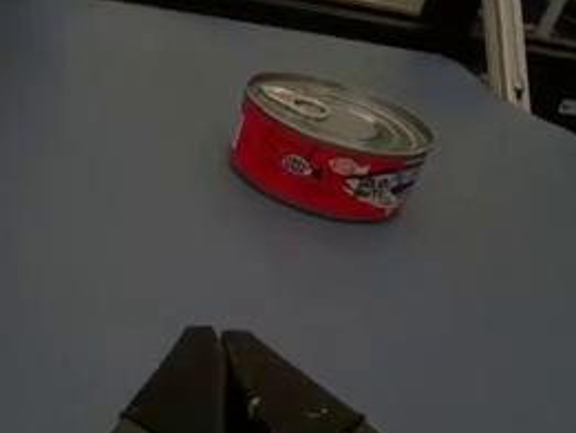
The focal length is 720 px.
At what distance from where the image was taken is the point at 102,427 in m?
0.167

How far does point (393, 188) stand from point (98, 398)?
167 mm

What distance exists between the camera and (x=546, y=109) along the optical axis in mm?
681

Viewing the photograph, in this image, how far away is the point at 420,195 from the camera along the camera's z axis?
1.151 feet

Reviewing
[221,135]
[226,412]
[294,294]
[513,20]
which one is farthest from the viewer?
[513,20]

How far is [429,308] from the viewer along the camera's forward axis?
0.264 metres

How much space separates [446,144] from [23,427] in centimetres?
31.8

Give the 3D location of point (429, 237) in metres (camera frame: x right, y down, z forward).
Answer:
(0.058, 0.009, 0.315)

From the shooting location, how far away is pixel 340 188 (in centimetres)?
29.3

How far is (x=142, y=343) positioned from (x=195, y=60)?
268 mm

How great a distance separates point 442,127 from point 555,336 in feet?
0.666

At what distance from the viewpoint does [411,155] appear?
0.987 feet

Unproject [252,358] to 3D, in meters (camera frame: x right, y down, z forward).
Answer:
(-0.005, 0.019, 0.093)

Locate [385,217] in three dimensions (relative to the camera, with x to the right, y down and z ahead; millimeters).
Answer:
(39, 1, 311)

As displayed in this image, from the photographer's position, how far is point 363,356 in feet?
0.742

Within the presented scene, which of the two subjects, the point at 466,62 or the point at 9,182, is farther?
the point at 466,62

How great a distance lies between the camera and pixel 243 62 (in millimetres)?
458

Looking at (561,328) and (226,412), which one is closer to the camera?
(226,412)

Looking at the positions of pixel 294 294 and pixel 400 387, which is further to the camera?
pixel 294 294

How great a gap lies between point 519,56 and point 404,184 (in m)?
0.302

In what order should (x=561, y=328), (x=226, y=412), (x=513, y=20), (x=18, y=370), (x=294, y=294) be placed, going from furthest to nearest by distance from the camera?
(x=513, y=20) → (x=561, y=328) → (x=294, y=294) → (x=18, y=370) → (x=226, y=412)

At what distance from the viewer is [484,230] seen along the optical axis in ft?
1.103

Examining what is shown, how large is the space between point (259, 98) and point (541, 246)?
142 millimetres
